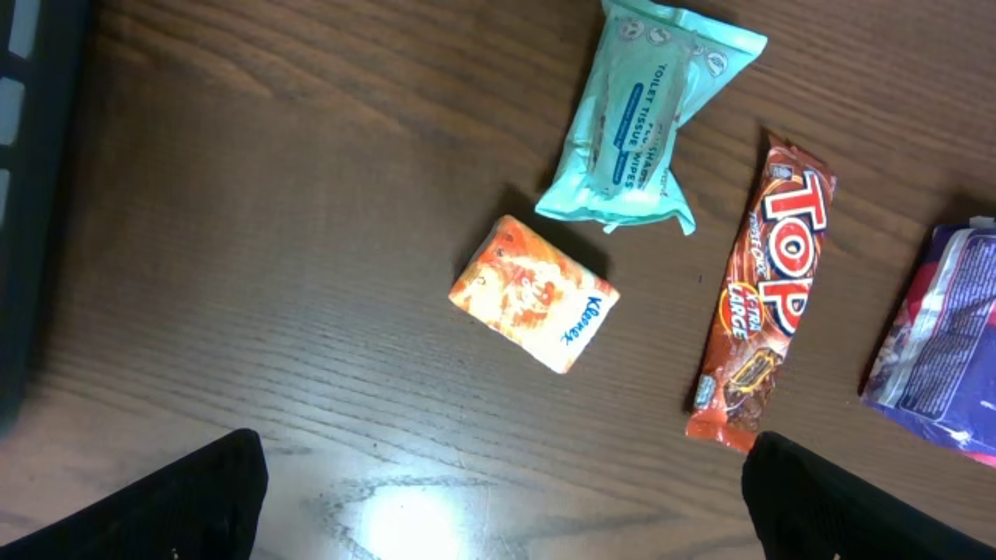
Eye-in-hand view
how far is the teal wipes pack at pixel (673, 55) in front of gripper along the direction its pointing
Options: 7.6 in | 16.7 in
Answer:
7.6 in
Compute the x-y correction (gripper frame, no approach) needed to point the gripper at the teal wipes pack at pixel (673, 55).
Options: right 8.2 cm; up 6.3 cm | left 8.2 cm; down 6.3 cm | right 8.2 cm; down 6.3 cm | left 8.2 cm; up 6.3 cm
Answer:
right 8.2 cm; up 6.3 cm
